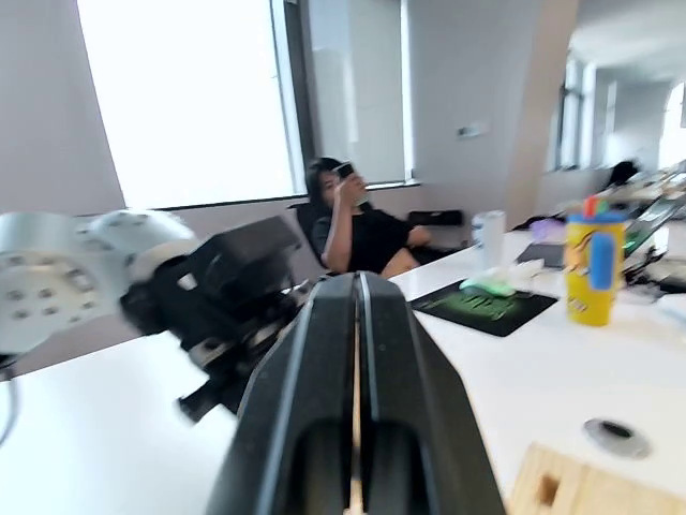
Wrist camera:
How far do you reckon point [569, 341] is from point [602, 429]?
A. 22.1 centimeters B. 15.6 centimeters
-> A
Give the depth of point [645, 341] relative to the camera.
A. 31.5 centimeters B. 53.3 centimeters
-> B
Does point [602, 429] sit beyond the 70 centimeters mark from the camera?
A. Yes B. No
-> B
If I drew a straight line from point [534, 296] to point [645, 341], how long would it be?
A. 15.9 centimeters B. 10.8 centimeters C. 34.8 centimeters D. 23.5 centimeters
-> D
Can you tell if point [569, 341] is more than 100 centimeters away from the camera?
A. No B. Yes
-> A
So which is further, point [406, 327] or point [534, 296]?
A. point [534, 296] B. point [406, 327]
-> A
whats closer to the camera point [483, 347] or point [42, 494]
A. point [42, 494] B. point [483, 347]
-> A
